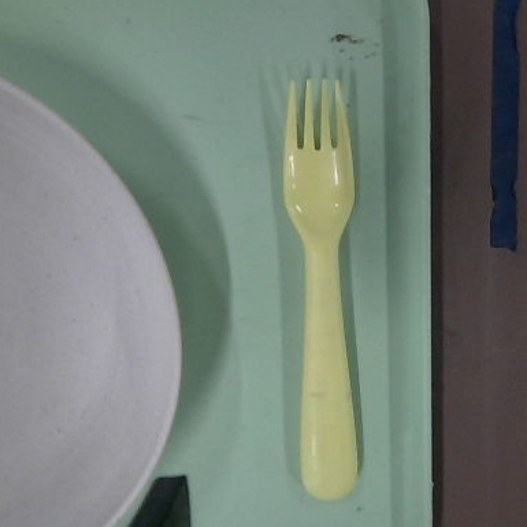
- Should the TCP slide left or right to align with the plate seen at <28, 314>? Answer in a sentence.
- For alignment with the plate seen at <28, 314>, the direction of travel is left.
- Is the gripper to the left of the fork seen at <323, 327> in the image?
- No.
- Which way, up or down in the wrist camera picture, should the jaws move so they point straight at the plate seen at <28, 314>? Answer in a sentence.
- The gripper, to aim squarely at the plate seen at <28, 314>, must move in the image up.
- Approach-axis distance from fingertips to the fork seen at <323, 327>, please. Answer in a sentence.
- Along the tool axis, the fork seen at <323, 327> sits beyond the tool tip by 8.2 centimeters.
- How deep is the plate seen at <28, 314> relative to the fingertips, in the gripper's pointing direction? Answer in a sentence.
- To be level with the plate seen at <28, 314>, the gripper must still advance 7.5 centimeters.
- Along the gripper frame's vertical axis, how far is the fork seen at <323, 327> from where the gripper points? Answer in a sentence.
- To line the gripper up with the fork seen at <323, 327> in its own frame, it must move 2.4 centimeters up.
